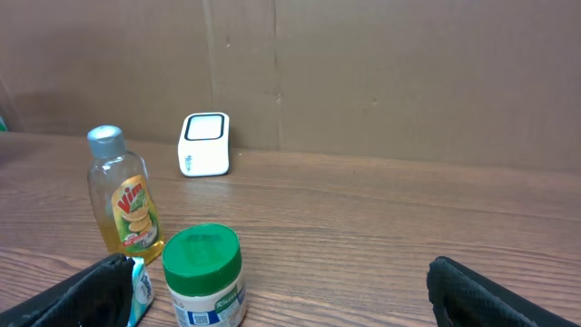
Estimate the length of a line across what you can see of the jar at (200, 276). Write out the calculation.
Physical size ≈ 6.1 cm
Edge pixels: (166, 281), (242, 272)
Size in pixels = √((242 − 166)² + (281 − 272)²) = 77 px
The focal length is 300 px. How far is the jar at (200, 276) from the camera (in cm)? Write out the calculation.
Depth = focal length × physical size ÷ size in pixels = 300 × 6.1 ÷ 77 = 23.8 cm
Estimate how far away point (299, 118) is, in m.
0.62
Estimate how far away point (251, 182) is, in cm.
52.9
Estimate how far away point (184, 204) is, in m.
0.47
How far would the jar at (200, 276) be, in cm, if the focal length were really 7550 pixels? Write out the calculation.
Depth = focal length × physical size ÷ size in pixels = 7550 × 6.1 ÷ 77 = 598.1 cm
